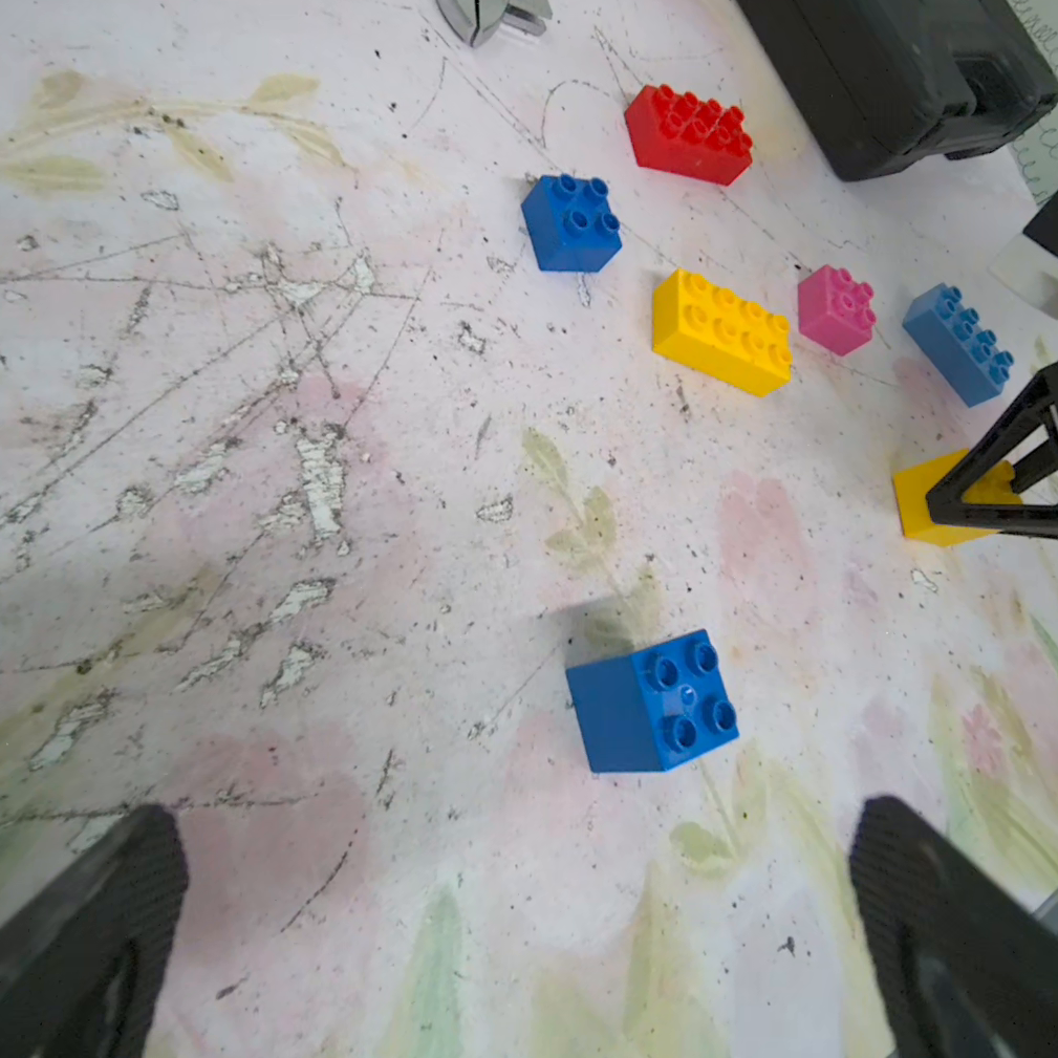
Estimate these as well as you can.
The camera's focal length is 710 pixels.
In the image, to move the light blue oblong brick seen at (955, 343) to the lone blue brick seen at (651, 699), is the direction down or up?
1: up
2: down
2: down

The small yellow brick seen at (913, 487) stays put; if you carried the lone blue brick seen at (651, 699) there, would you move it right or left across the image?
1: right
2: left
1: right

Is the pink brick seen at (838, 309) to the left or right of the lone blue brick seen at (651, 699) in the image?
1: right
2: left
1: right

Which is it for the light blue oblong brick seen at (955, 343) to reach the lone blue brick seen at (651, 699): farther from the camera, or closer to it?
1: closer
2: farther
1: closer

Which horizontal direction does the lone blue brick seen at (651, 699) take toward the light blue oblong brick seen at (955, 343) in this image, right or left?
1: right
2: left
1: right

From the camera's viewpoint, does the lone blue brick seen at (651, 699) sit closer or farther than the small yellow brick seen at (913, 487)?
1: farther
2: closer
2: closer

